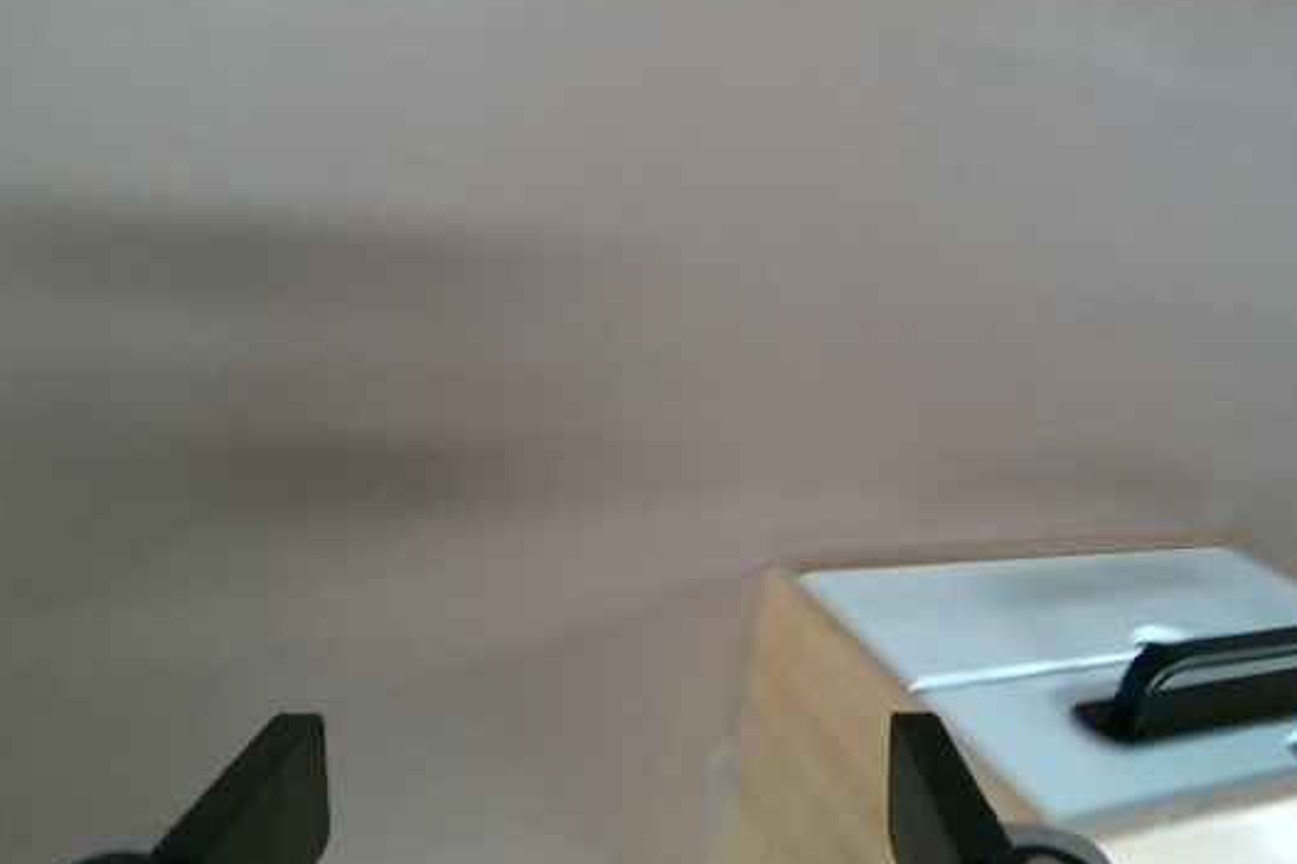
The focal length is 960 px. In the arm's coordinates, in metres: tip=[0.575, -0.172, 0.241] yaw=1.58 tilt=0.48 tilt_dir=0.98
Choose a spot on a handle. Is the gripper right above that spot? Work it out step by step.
Handle: pixel (1241, 675)
Spot straight below the gripper: (399, 337)
Error right in the image ≈ 0.309 m
Error up in the image ≈ -0.148 m
Image right, in the arm's axes = (cos(yaw), sin(yaw)) = (cos(1.58), sin(1.58)) = (-0.009, 1.000)
Image up, in the arm's axes = (-sin(yaw), cos(yaw)) = (-1.000, -0.009)
Move = error right * image right + error up * image up = 0.309 * (-0.009, 1.000) + (-0.148) * (-1.000, -0.009) = (0.145, 0.310) m
Target = tip + move = (0.575, -0.172) + (0.145, 0.310) = (0.720, 0.138) m
Length of the move = sqrt(0.145^2 + 0.310^2) = 0.342 m
Lined up (within 0.02 m)? 0.342 >= 0.02, so no
